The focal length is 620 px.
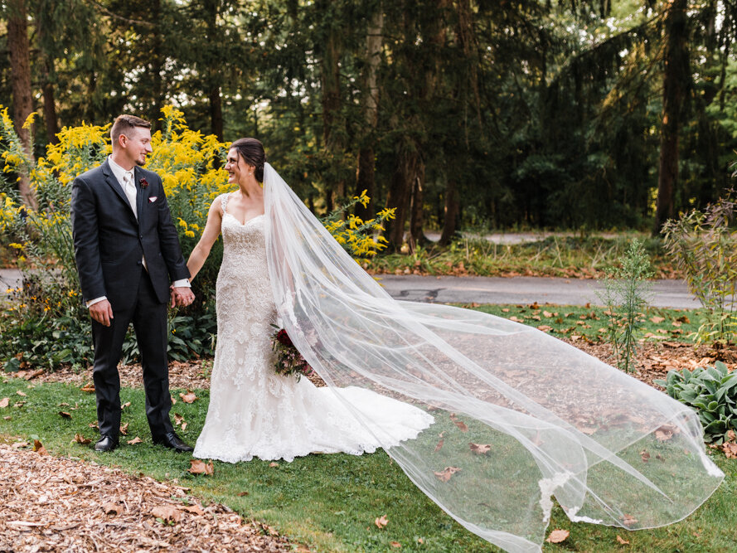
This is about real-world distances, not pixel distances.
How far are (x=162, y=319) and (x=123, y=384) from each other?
6.56ft

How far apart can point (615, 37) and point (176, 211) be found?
13514 millimetres

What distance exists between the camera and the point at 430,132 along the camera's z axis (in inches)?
578

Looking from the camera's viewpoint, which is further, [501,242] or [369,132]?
[501,242]

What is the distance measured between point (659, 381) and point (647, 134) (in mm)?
17417

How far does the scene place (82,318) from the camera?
6844 mm

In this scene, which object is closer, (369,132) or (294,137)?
(369,132)

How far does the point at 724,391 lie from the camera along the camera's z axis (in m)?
4.80

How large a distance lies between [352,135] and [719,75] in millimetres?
17116

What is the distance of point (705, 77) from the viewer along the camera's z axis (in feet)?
73.5

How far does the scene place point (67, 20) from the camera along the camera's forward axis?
40.9ft

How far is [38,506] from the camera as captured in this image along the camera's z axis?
3090 millimetres

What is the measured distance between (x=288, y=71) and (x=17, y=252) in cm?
784

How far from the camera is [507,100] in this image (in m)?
20.0

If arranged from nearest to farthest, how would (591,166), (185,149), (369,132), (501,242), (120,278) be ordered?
(120,278) < (185,149) < (369,132) < (501,242) < (591,166)

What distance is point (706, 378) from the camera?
198 inches

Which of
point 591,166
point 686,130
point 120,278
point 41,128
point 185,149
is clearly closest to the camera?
point 120,278

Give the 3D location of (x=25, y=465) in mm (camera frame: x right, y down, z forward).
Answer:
(-2055, 1131, 3662)

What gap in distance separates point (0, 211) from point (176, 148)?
206cm

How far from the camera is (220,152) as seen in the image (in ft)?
26.0

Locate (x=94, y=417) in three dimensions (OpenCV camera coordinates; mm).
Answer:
(-2243, 1151, 5014)

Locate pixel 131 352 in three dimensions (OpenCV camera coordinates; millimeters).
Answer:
(-2498, 803, 6473)

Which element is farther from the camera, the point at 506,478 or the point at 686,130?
the point at 686,130
